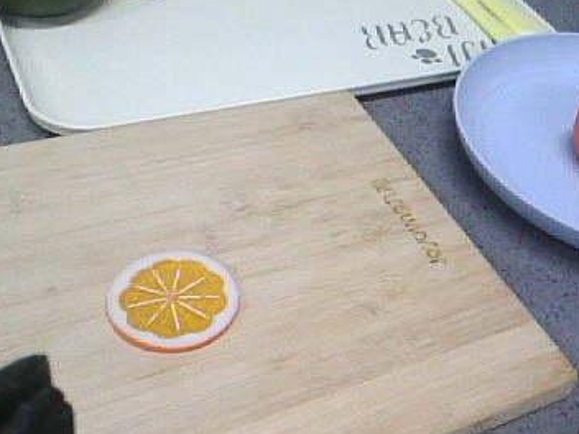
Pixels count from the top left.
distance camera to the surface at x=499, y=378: 13.9 in.
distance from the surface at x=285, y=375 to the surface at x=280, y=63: 10.3 in.
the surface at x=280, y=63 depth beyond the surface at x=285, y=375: 7.7 in.
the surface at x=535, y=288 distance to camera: 16.2 in.
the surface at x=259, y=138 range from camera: 18.4 in.
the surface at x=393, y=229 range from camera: 16.5 in.
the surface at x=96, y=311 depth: 14.4 in.
